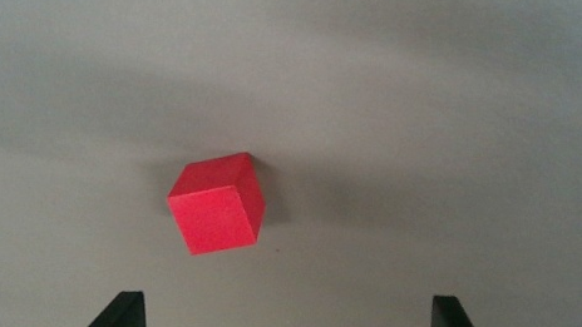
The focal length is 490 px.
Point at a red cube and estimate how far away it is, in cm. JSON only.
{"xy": [217, 204], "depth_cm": 22.0}
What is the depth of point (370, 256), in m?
0.265
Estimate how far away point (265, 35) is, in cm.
21.8
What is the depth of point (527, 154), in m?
0.233
